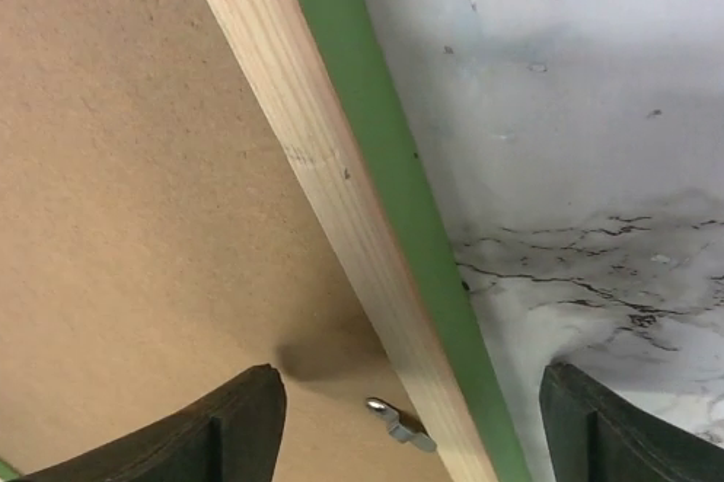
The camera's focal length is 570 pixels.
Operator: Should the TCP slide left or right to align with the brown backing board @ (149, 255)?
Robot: left
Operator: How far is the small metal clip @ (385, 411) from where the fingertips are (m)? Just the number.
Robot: 0.016
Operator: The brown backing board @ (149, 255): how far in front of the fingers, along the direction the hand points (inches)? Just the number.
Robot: 1.0
